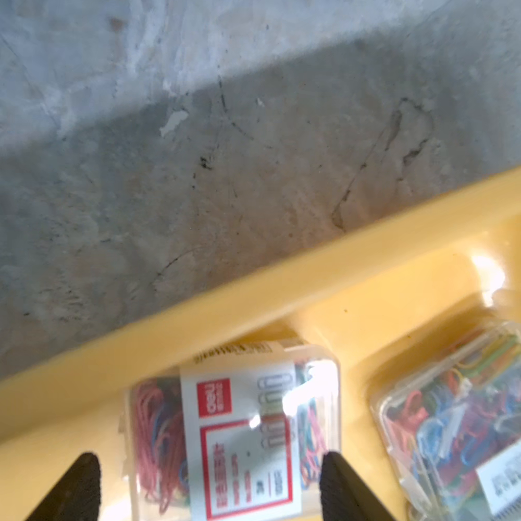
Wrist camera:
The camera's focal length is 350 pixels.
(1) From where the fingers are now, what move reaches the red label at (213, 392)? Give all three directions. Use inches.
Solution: 0.1 inches right; 0.3 inches up; 0.7 inches forward
